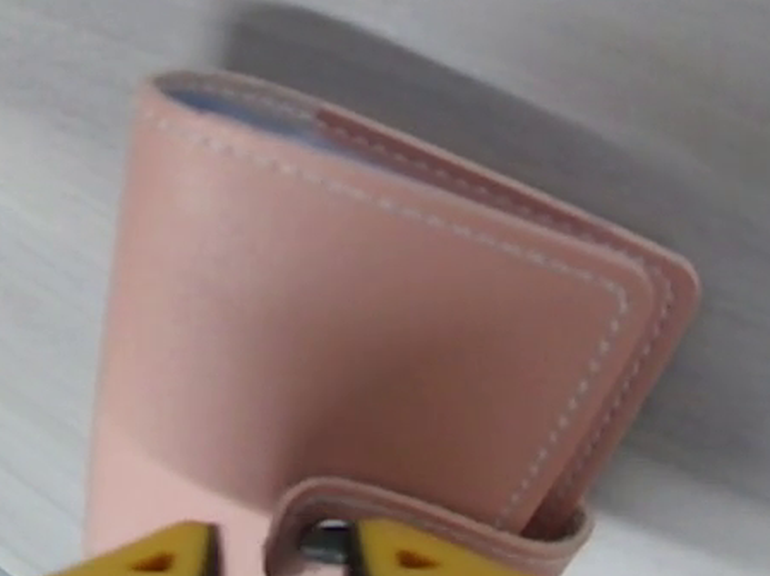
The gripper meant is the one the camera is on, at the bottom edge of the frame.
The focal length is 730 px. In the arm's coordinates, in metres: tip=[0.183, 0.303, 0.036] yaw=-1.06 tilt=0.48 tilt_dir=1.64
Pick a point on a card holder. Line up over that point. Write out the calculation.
Card holder: at (359, 326)
Going straight down, the gripper lands at: (313, 555)
Gap right in the picture ≈ 0.003 m
Gap up in the picture ≈ 0.035 m
Picture right, in the arm's axes = (cos(yaw), sin(yaw)) = (cos(-1.06), sin(-1.06)) = (0.489, -0.872)
Picture up, in the arm's axes = (-sin(yaw), cos(yaw)) = (0.872, 0.489)
Move = gap right × picture right + gap up × picture up = 0.003 × (0.489, -0.872) + 0.035 × (0.872, 0.489) = (0.032, 0.014) m
Target = tip + move = (0.183, 0.303) + (0.032, 0.014) = (0.215, 0.317) m
Distance to move = √(0.032² + 0.014²) = 0.035 m
Lined up before the move (within 0.02 m)? 0.035 ≥ 0.02, so no
